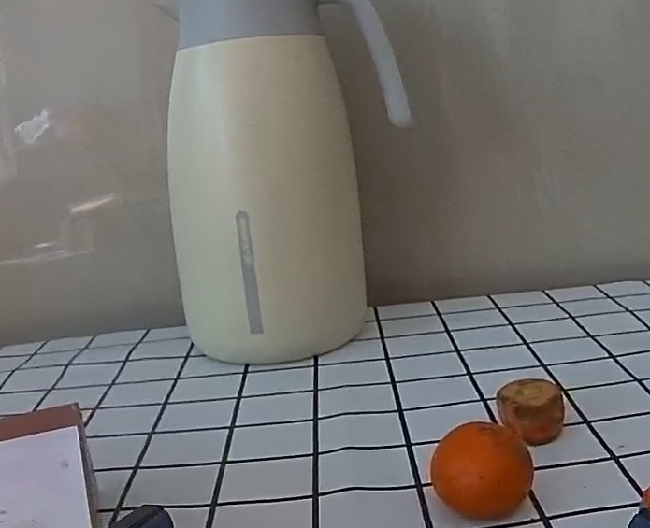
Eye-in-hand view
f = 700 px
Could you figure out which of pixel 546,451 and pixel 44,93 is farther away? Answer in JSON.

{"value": "pixel 44,93"}

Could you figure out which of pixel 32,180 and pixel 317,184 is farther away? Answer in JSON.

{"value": "pixel 32,180"}

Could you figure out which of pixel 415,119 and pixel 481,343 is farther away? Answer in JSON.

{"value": "pixel 415,119"}

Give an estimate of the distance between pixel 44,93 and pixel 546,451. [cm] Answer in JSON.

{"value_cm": 49.2}

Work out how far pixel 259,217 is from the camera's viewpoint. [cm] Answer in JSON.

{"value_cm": 43.8}

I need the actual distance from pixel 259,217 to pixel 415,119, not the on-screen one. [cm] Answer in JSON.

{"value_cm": 19.2}

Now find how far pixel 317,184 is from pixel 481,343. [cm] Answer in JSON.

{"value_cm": 15.2}

